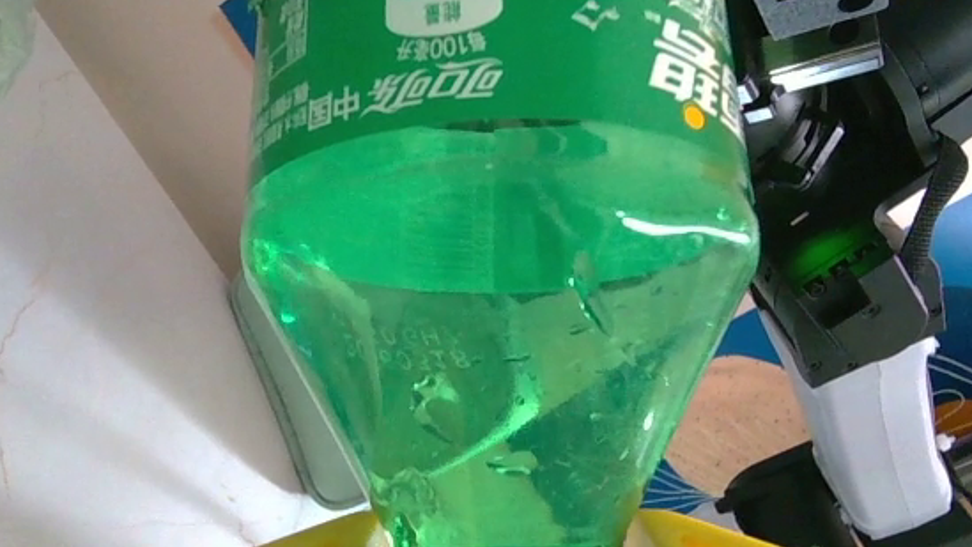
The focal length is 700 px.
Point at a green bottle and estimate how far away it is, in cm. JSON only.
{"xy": [501, 236], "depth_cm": 6.7}
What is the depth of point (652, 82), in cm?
7.1
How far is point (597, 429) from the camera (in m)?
0.075
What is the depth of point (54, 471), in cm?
42.6
